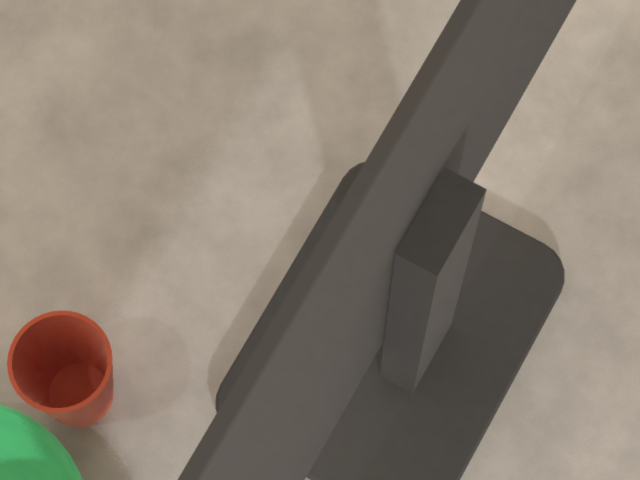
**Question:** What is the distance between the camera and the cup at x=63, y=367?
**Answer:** Roughly 1.160 m.

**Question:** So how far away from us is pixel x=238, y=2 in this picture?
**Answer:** Roughly 1.250 m.

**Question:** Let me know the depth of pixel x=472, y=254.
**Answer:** Roughly 1.179 m.

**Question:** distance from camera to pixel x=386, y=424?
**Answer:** Roughly 1.143 m.

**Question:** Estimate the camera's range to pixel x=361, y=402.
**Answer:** Roughly 1.147 m.

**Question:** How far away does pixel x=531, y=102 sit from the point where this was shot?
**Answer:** Roughly 1.225 m.

